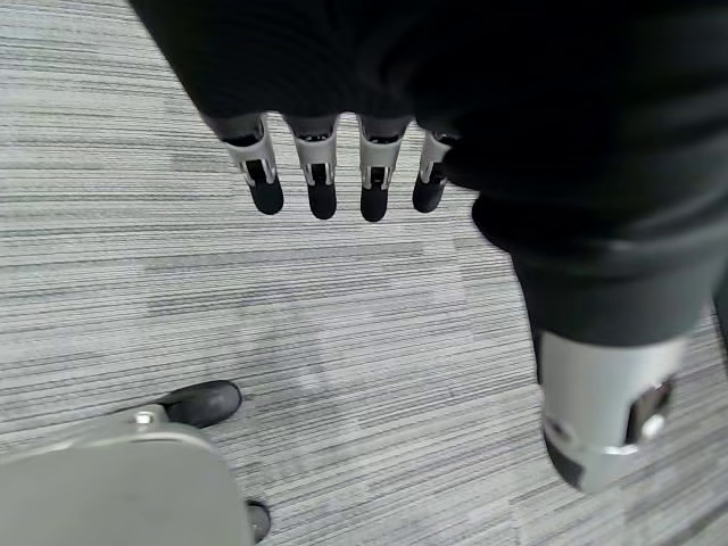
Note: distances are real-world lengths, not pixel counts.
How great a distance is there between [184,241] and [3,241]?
9.45 inches

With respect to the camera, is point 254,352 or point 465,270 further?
point 465,270

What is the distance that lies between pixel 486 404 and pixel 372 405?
10.23 inches

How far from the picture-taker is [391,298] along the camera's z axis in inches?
28.21

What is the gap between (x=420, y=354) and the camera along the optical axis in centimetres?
71.7

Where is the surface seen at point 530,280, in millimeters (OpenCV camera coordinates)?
(30, -2, 68)

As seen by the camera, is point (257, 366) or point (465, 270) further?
point (465, 270)

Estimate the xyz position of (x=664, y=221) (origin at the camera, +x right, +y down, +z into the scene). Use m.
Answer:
(0.043, -0.011, 0.052)

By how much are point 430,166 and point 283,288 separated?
52.6cm

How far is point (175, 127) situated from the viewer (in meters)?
0.63

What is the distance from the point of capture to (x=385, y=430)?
66.3 centimetres

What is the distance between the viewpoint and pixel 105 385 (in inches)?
20.80

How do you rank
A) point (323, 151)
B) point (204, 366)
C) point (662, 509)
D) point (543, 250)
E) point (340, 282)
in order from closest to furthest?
point (543, 250) → point (323, 151) → point (204, 366) → point (340, 282) → point (662, 509)

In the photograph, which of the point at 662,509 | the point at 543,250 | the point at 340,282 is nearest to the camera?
the point at 543,250

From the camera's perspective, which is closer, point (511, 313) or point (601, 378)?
point (601, 378)

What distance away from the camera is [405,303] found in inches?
28.58

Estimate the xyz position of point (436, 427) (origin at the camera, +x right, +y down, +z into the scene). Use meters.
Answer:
(0.128, 0.265, 0.701)

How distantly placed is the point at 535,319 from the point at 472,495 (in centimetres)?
75.5

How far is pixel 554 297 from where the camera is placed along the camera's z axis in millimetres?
66

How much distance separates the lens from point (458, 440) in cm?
71.4

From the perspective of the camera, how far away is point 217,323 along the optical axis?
59.5cm

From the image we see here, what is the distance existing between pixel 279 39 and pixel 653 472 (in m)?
1.23

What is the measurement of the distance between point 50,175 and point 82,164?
0.05m
